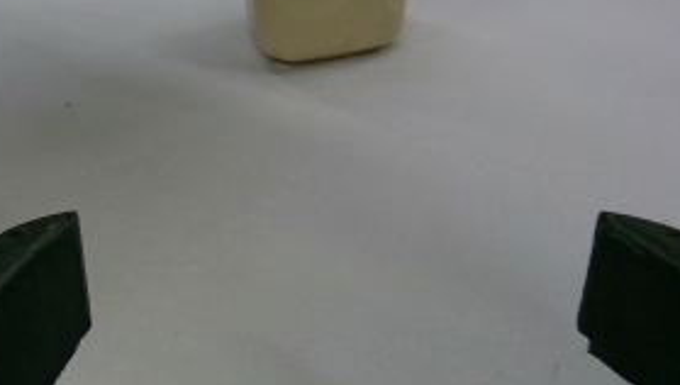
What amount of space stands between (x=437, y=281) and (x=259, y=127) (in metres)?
0.12

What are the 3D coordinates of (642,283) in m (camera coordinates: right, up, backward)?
(0.044, -0.014, -0.083)

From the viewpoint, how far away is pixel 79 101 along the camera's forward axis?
0.27m

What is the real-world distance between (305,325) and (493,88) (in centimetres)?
16.1

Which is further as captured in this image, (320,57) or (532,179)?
(320,57)

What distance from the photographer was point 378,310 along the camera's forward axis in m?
0.18

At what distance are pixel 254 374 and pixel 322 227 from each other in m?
0.06

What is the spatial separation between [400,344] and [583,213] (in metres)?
0.09

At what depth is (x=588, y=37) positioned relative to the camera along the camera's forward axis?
1.009ft

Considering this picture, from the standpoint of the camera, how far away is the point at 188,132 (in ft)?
0.82

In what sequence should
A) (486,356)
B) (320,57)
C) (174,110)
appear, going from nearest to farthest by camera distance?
(486,356) < (174,110) < (320,57)

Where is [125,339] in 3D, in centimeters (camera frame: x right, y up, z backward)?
(-7.1, -4.9, -16.8)

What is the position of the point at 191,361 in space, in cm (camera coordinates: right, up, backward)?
(-4.7, -5.3, -16.3)

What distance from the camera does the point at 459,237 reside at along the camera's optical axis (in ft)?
0.66

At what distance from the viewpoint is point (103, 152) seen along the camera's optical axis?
0.787 ft

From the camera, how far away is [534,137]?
0.796 feet

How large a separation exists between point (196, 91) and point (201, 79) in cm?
1.3

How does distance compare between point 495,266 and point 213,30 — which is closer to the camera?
point 495,266

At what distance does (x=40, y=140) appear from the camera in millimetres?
248

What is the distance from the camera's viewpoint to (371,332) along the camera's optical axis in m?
0.17

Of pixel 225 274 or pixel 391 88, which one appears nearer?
pixel 225 274

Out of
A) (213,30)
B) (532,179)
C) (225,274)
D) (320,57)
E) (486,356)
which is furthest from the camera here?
(213,30)
